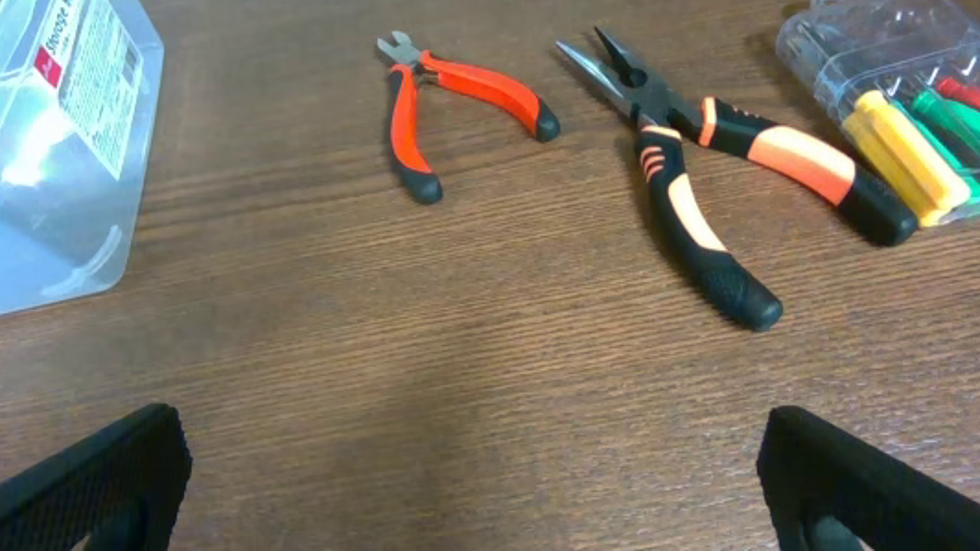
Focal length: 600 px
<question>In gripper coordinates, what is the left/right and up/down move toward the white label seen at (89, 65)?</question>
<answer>left: 16.1 cm; up: 2.6 cm</answer>
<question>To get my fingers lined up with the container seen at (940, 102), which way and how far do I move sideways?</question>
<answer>right: 18.6 cm</answer>
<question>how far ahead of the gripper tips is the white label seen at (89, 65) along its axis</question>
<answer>18.1 cm</answer>
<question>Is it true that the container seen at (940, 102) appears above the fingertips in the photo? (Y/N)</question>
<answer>Y</answer>
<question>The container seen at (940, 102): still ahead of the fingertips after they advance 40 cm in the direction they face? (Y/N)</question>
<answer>N</answer>
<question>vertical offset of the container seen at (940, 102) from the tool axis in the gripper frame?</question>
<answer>up: 1.5 cm</answer>
